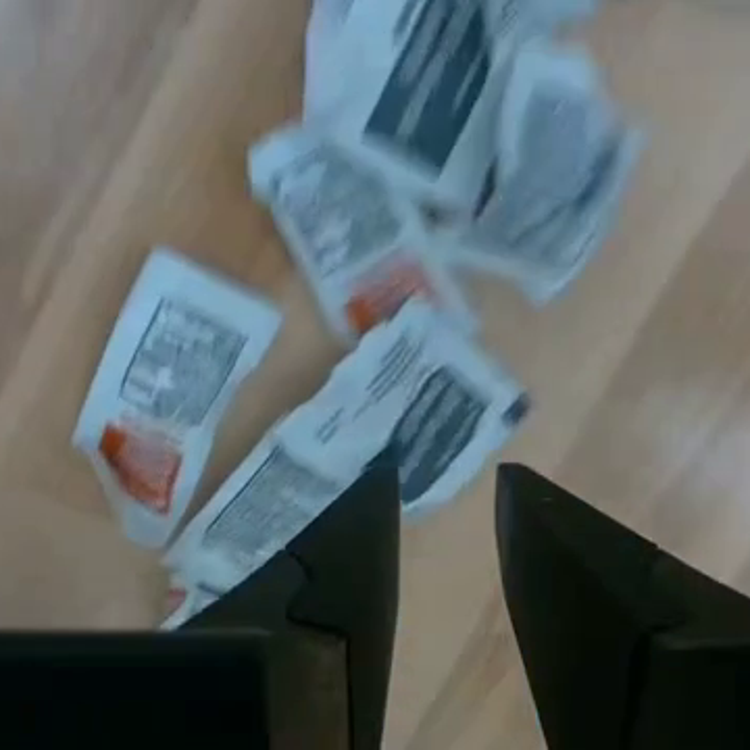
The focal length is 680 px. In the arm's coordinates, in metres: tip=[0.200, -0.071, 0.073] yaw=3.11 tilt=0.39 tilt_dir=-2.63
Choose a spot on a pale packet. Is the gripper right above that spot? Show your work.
Pale packet: pixel (407, 407)
Where the gripper would land: (350, 425)
Error right in the image ≈ 0.014 m
Error up in the image ≈ 0.004 m
Image right, in the arm's axes = (cos(yaw), sin(yaw)) = (cos(3.11), sin(3.11)) = (-1.000, 0.032)
Image up, in the arm's axes = (-sin(yaw), cos(yaw)) = (-0.032, -1.000)
Move = error right × image right + error up × image up = 0.014 × (-1.000, 0.032) + 0.004 × (-0.032, -1.000) = (-0.014, -0.004) m
Target = tip + move = (0.200, -0.071) + (-0.014, -0.004) = (0.186, -0.075) m
Length of the move = √((-0.014)² + (-0.004)²) = 0.015 m
Lined up (within 0.02 m)? 0.015 < 0.02, so yes
